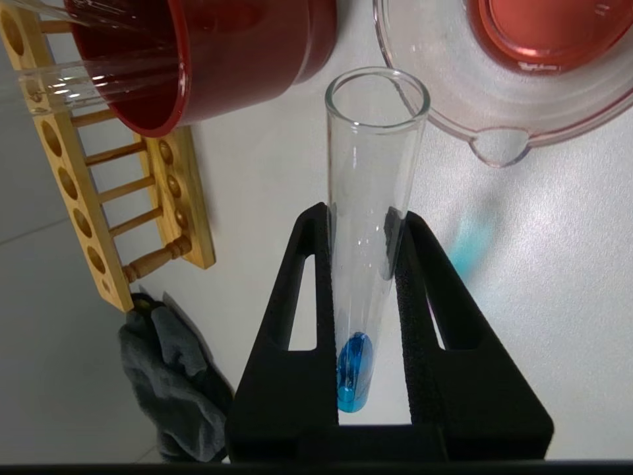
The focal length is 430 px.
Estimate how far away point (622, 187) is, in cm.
15.2
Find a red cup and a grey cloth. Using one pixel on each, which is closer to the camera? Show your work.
Red cup: at (252, 45), depth ≈ 15.9 cm
Grey cloth: at (163, 361), depth ≈ 47.5 cm
Compare the depths: 15.9 < 47.5
Closer to the camera: red cup
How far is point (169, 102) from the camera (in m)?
0.18
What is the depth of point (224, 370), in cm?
46.6
